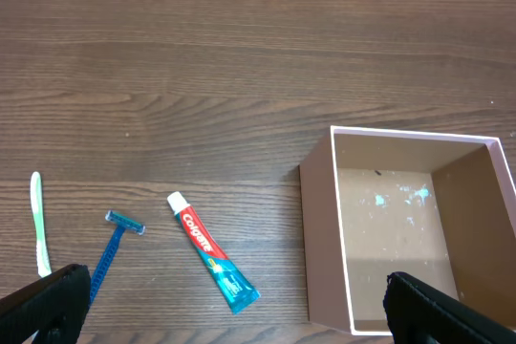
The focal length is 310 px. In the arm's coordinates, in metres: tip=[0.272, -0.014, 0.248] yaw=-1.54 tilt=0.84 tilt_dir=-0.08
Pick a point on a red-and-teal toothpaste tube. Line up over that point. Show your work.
Red-and-teal toothpaste tube: at (213, 265)
Where the gripper would land: (205, 292)
Error right in the picture ~ 0.006 m
Error up in the picture ~ 0.027 m
Picture right, in the arm's axes = (cos(yaw), sin(yaw)) = (cos(-1.54), sin(-1.54)) = (0.031, -1.000)
Picture up, in the arm's axes = (-sin(yaw), cos(yaw)) = (1.000, 0.031)
Move = error right * picture right + error up * picture up = 0.006 * (0.031, -1.000) + 0.027 * (1.000, 0.031) = (0.027, -0.005) m
New position = tip + move = (0.272, -0.014) + (0.027, -0.005) = (0.299, -0.019) m
Length of the move = sqrt(0.027**2 + (-0.005)**2) = 0.027 m
Lined up already (within 0.02 m)? 0.027 >= 0.02, so no
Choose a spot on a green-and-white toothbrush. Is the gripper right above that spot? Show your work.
Green-and-white toothbrush: at (40, 225)
Where the gripper would land: (205, 292)
Error right in the picture ~ -0.181 m
Error up in the picture ~ 0.066 m
Picture right, in the arm's axes = (cos(yaw), sin(yaw)) = (cos(-1.54), sin(-1.54)) = (0.031, -1.000)
Picture up, in the arm's axes = (-sin(yaw), cos(yaw)) = (1.000, 0.031)
Move = error right * picture right + error up * picture up = -0.181 * (0.031, -1.000) + 0.066 * (1.000, 0.031) = (0.060, 0.183) m
New position = tip + move = (0.272, -0.014) + (0.060, 0.183) = (0.332, 0.169) m
Length of the move = sqrt(0.060**2 + 0.183**2) = 0.193 m
Lined up (within 0.02 m)? 0.193 >= 0.02, so no
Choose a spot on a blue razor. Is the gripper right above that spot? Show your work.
Blue razor: at (111, 253)
Where the gripper would land: (205, 292)
Error right in the picture ~ -0.103 m
Error up in the picture ~ 0.037 m
Picture right, in the arm's axes = (cos(yaw), sin(yaw)) = (cos(-1.54), sin(-1.54)) = (0.031, -1.000)
Picture up, in the arm's axes = (-sin(yaw), cos(yaw)) = (1.000, 0.031)
Move = error right * picture right + error up * picture up = -0.103 * (0.031, -1.000) + 0.037 * (1.000, 0.031) = (0.034, 0.104) m
New position = tip + move = (0.272, -0.014) + (0.034, 0.104) = (0.306, 0.090) m
Length of the move = sqrt(0.034**2 + 0.104**2) = 0.109 m
Lined up (within 0.02 m)? 0.109 >= 0.02, so no
